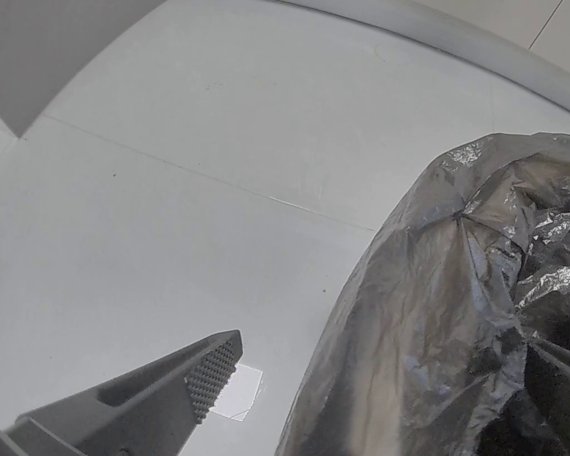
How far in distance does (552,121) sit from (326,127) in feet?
1.673

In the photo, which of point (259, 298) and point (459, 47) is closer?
point (259, 298)

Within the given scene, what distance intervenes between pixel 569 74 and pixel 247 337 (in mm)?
750

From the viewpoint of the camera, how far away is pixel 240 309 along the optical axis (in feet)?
1.008

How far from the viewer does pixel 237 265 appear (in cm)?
32.7

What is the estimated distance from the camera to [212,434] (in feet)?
0.844

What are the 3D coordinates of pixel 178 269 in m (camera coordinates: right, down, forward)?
(-0.120, 0.046, 0.327)

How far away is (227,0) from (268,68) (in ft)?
0.936

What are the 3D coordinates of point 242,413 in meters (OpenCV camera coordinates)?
(-0.049, 0.179, 0.265)

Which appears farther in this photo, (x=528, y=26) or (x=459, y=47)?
(x=459, y=47)

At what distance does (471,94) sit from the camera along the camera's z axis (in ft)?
1.429

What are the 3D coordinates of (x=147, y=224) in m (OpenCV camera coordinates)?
(-0.167, -0.002, 0.350)

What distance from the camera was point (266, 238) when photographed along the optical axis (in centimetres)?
33.9

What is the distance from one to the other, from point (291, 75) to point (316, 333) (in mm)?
397

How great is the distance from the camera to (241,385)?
10.87 inches

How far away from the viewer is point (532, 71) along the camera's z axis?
40.4 centimetres

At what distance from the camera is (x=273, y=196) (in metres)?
0.360

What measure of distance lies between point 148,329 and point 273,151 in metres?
0.261

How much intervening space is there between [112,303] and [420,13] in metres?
0.685

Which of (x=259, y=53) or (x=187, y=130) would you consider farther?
(x=259, y=53)

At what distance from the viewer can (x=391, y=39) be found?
1.636 ft
